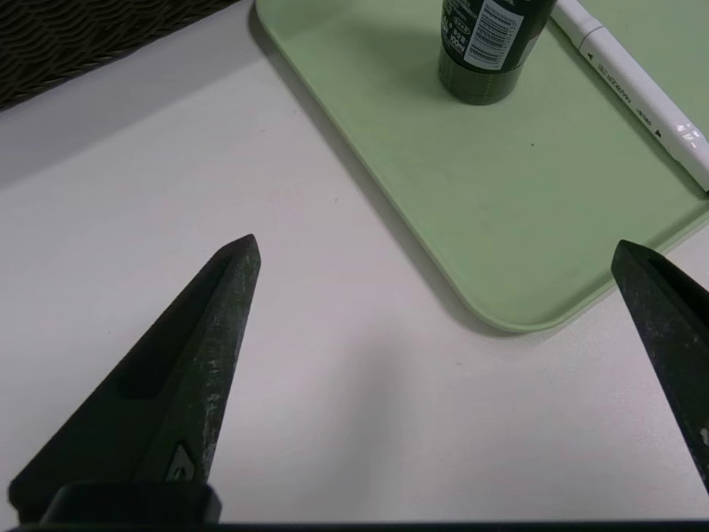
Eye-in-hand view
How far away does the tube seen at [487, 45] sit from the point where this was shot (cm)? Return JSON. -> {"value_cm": 22.6}
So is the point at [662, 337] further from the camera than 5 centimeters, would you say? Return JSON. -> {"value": true}
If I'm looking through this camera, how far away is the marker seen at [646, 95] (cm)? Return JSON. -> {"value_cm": 24.4}
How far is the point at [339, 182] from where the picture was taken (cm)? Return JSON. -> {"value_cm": 26.0}
